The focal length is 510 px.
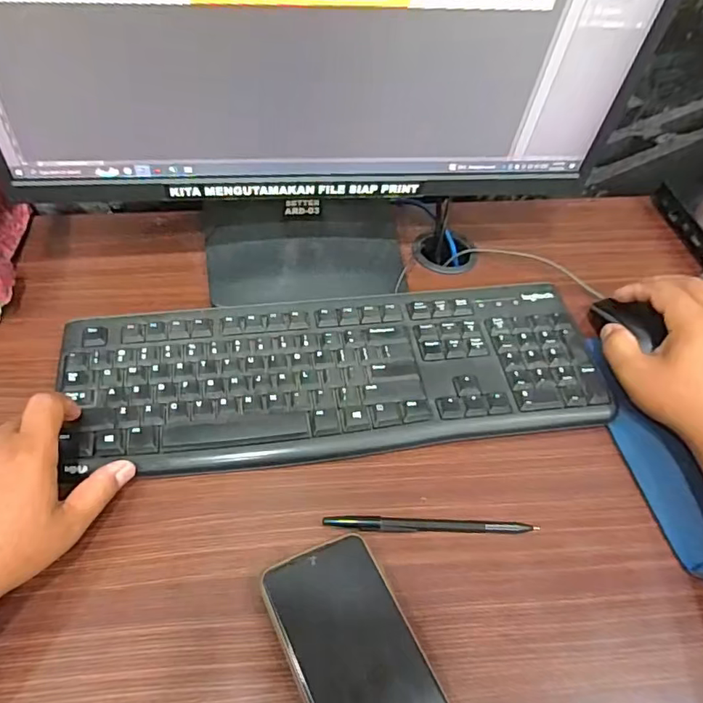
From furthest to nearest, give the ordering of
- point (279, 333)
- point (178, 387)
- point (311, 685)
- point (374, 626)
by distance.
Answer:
point (279, 333) → point (178, 387) → point (374, 626) → point (311, 685)

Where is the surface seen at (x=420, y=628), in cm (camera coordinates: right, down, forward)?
(4.4, 18.1, 31.7)

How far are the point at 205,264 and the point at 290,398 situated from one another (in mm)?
195

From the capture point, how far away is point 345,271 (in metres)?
0.507

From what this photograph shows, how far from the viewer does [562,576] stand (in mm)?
352

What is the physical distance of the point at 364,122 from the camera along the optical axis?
2.267 feet

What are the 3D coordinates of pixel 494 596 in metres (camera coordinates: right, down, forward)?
(0.095, 0.166, 0.335)

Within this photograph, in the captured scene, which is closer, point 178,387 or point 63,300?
point 178,387

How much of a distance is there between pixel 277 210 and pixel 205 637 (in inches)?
15.65

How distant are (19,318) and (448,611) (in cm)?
43.5

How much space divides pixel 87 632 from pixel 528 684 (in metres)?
0.279

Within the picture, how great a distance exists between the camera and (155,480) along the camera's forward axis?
1.185 feet

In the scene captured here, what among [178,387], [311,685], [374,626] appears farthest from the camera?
[178,387]

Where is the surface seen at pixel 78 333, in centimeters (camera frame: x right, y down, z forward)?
(-23.4, -1.4, 42.0)

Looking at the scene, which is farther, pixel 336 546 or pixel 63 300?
pixel 63 300

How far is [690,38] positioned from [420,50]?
0.847 feet

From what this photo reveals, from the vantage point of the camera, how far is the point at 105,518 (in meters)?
0.336

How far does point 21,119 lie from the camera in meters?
0.565

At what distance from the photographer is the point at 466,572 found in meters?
0.342

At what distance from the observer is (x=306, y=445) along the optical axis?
380 millimetres

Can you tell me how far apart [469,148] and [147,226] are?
39.7cm

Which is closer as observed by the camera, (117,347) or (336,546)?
(336,546)

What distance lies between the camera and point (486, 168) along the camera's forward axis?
484 mm
